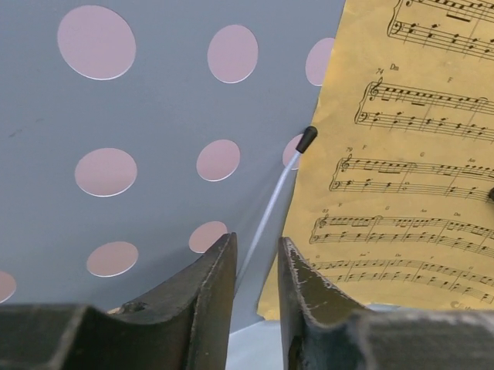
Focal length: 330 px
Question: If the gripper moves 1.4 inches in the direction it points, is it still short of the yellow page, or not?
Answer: Yep

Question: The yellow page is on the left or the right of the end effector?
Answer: Right

